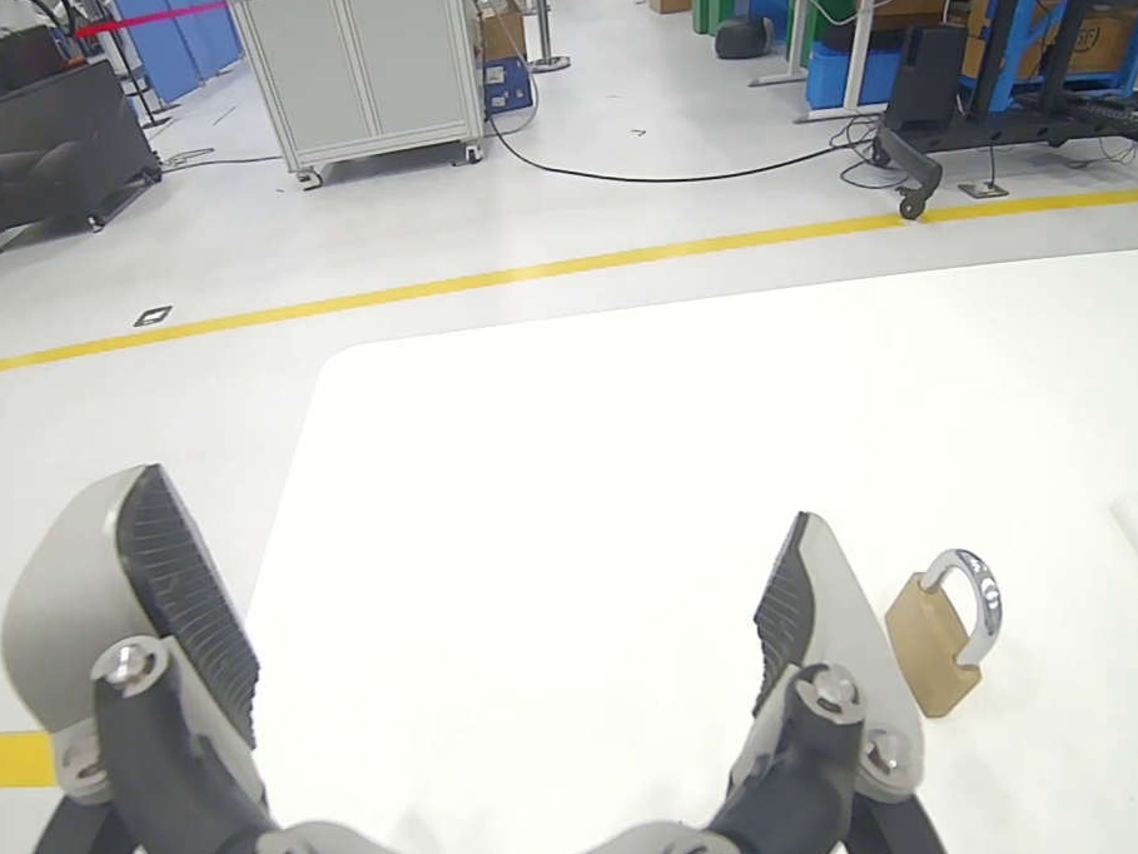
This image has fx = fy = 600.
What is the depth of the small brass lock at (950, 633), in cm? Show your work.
Actual size ≈ 4.0 cm
Opposite edges: (910, 579), (980, 673)
Size in pixels = sqrt((980 - 910)^2 + (673 - 579)^2) = 117 px
Depth = focal length * actual size / size in pixels = 600 * 4.0 / 117 = 20.5 cm
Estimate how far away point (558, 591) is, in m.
0.29
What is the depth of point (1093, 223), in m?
1.71
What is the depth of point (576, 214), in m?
2.22
